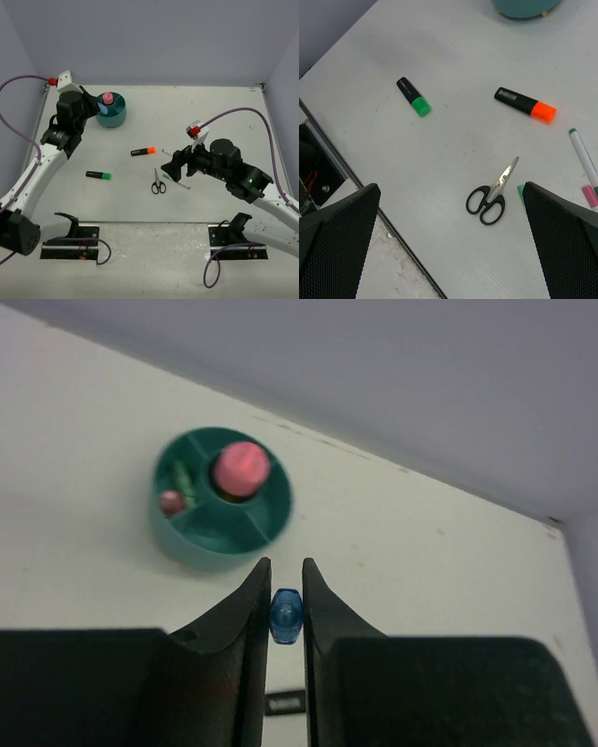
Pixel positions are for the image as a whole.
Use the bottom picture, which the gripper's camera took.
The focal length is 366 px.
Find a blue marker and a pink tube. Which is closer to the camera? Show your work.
Blue marker: pixel (286, 616), depth ~ 12.1 cm
Pink tube: pixel (241, 469), depth ~ 32.9 cm
Depths: 12.1 < 32.9
Closer to the camera: blue marker
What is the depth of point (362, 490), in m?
0.587
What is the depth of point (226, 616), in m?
0.091
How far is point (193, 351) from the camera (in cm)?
51.4
